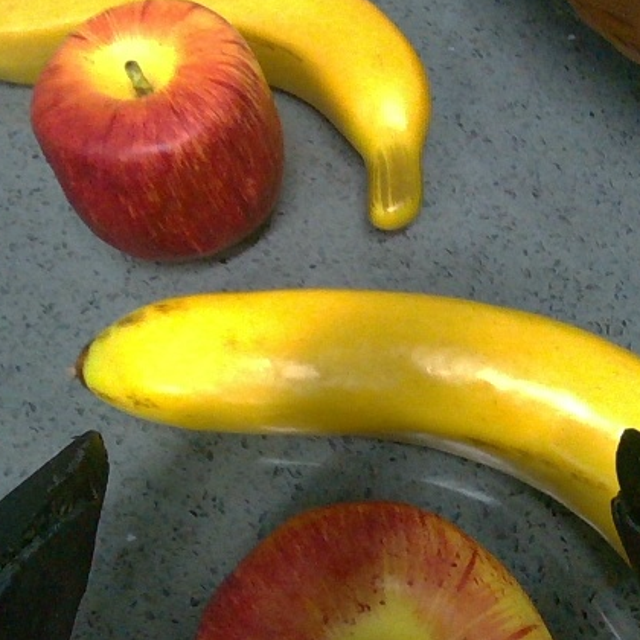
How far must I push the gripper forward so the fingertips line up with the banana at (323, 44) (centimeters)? 14.0
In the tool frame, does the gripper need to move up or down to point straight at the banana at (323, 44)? up
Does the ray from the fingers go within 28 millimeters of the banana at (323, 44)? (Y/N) N.
